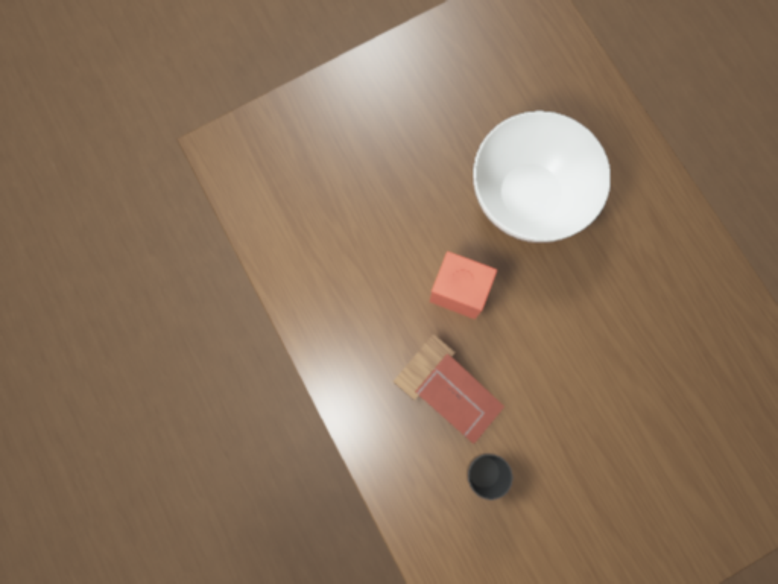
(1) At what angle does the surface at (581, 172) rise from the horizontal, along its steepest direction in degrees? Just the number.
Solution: 48
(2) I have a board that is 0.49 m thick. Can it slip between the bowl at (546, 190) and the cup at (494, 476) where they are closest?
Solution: Nope
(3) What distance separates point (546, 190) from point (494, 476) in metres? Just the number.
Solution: 0.41
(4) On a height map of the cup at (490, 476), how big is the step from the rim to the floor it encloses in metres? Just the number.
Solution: 0.06
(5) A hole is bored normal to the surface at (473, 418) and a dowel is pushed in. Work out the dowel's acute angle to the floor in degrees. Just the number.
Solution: 69
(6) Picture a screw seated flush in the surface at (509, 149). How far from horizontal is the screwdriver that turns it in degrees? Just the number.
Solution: 45
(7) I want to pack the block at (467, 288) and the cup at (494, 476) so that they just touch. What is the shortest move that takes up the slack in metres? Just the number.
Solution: 0.18
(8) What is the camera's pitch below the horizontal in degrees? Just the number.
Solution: 79
